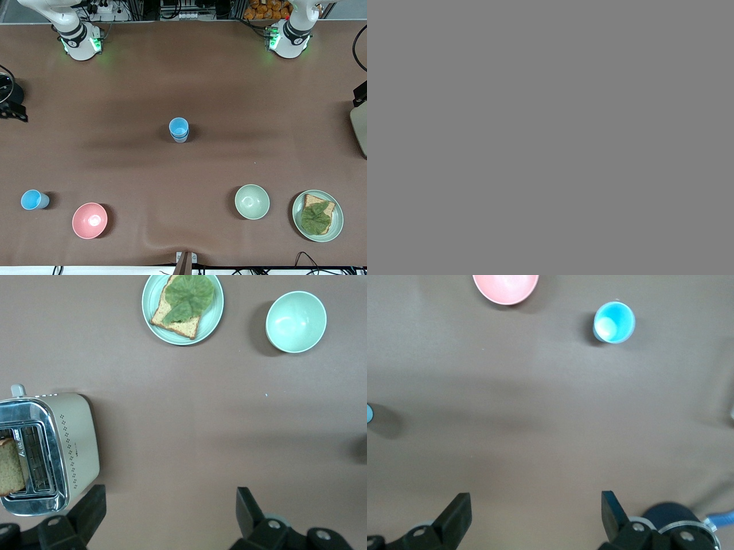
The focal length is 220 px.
- Am I right that point x=270, y=418 is closer to the camera than the toaster @ x=52, y=453, or not?
= no
- Am I right that point x=272, y=491 is closer to the camera than point x=281, y=349, or not?
= no
- Am I right that point x=300, y=324 is closer to the camera than point x=29, y=525, or not?
= yes
